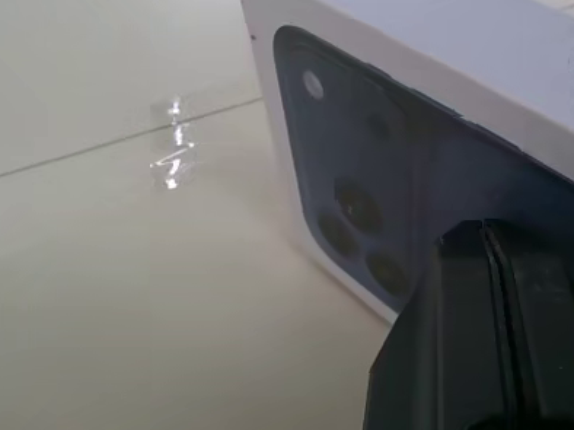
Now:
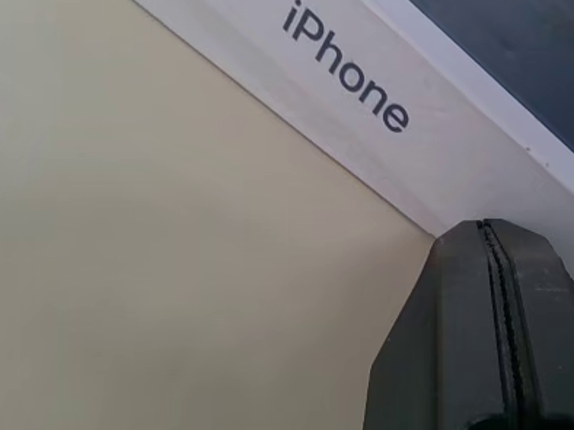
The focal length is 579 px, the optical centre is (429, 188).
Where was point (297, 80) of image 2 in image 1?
hidden
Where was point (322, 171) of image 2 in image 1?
hidden
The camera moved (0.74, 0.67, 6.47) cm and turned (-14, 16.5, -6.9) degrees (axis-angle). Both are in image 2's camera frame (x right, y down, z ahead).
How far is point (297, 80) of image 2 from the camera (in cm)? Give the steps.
Same point in image 1: hidden, so can't triangulate
Estimated depth ≈ 10.3 cm
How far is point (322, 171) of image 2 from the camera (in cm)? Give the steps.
Same point in image 1: hidden, so can't triangulate
Estimated depth ≈ 10.9 cm
